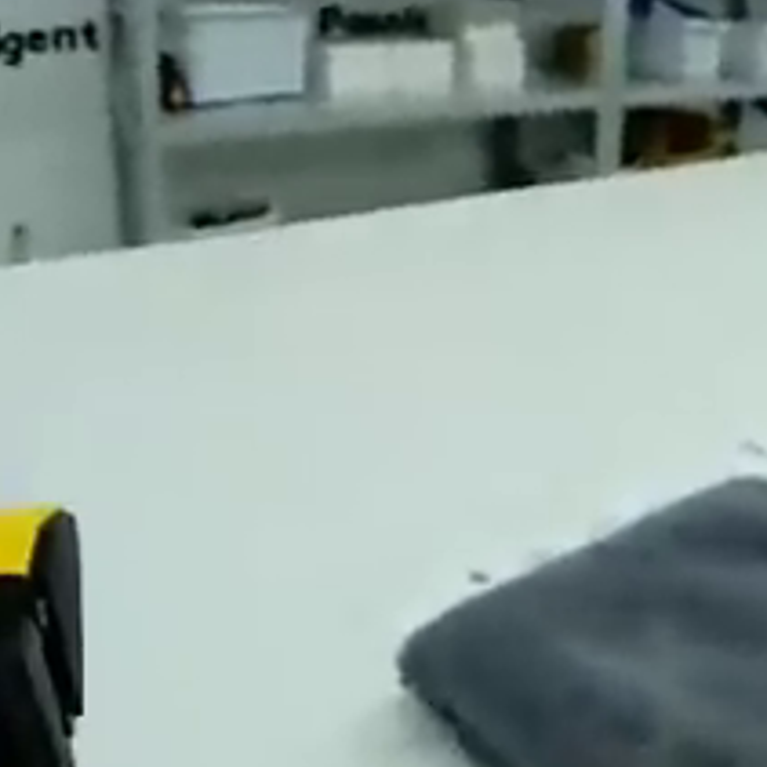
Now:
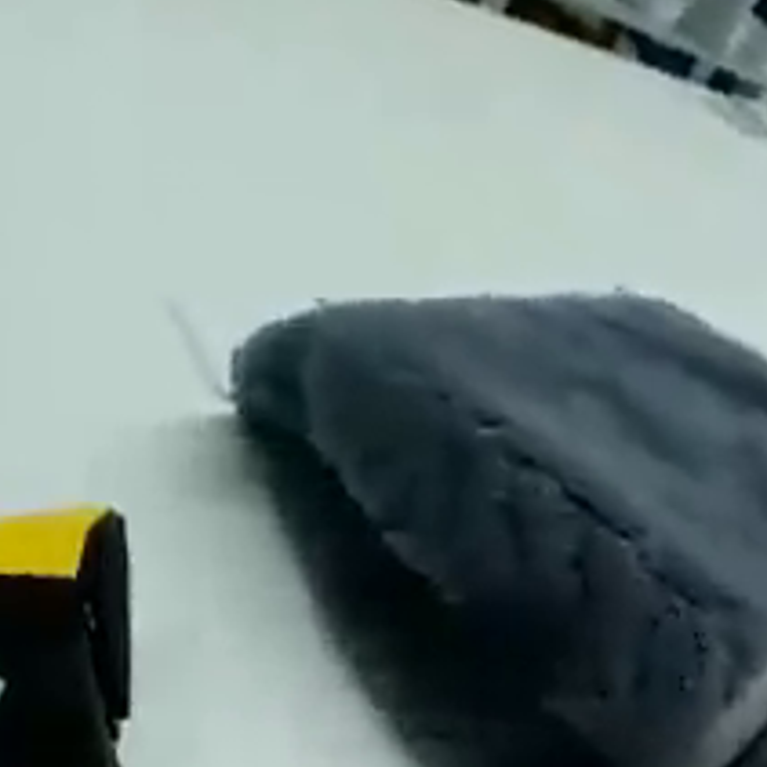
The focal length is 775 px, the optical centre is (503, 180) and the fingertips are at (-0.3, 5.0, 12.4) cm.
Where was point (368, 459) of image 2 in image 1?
[485, 720]
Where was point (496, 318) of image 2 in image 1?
[586, 568]
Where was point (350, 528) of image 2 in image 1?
[494, 760]
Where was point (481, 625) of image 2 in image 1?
out of view
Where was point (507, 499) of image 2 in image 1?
[578, 729]
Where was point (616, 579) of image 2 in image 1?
out of view
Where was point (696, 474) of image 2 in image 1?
[762, 643]
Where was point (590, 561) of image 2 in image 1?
[636, 762]
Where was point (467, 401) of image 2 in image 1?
[547, 662]
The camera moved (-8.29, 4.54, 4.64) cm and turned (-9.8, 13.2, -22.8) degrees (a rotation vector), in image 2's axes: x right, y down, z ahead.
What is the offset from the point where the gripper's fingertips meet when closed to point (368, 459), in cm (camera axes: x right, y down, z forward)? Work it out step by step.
Match in image 1: (485, 720)
Lens distortion: too large to triangulate
Depth ≈ 16.3 cm
Right of the camera ≈ -3.0 cm
Down from the camera ≈ 6.2 cm
Offset = (right, down, depth) − fingertips = (-3.0, 6.2, 16.3) − (-0.3, 5.0, 12.4) = (-2.7, 1.2, 3.9) cm
Between the fingers? no
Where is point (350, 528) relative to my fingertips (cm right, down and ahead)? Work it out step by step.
Match in image 1: (494, 760)
Lens distortion: too large to triangulate
Depth ≈ 20.0 cm
Right of the camera ≈ -4.3 cm
Down from the camera ≈ 9.8 cm
Offset = (right, down, depth) − fingertips = (-4.3, 9.8, 20.0) − (-0.3, 5.0, 12.4) = (-4.0, 4.8, 7.6) cm
Between the fingers? no
